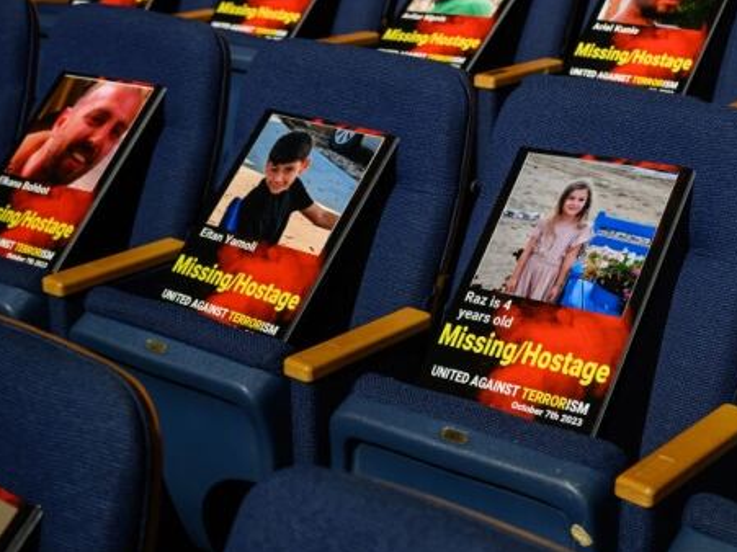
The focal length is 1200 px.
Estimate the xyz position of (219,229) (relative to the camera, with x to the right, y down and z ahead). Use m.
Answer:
(-0.15, -0.05, 1.20)

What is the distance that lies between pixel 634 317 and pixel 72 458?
492mm

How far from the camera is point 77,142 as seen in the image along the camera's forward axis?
1.38m

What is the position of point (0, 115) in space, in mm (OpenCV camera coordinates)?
(-473, -209, 1585)

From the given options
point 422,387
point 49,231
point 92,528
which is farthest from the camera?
point 49,231

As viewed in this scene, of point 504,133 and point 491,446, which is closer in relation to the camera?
point 491,446

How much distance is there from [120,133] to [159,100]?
0.19ft

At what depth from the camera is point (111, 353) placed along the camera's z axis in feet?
3.55

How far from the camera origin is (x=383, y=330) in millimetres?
1050

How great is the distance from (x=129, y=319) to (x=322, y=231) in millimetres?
193

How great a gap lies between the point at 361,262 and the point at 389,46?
0.60 m

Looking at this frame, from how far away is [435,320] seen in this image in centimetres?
116

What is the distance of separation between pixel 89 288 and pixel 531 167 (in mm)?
451

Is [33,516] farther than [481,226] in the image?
No

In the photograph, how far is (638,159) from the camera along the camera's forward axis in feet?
3.39

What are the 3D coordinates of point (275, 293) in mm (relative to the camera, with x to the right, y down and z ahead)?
(-86, 16, 1119)

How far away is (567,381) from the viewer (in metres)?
0.95

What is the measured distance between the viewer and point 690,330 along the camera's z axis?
99 centimetres

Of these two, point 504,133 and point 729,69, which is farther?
point 729,69

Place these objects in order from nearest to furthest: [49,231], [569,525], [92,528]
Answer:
[92,528], [569,525], [49,231]

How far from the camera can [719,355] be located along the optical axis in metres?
0.97

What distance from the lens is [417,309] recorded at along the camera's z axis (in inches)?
44.6

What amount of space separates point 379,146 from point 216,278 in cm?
20
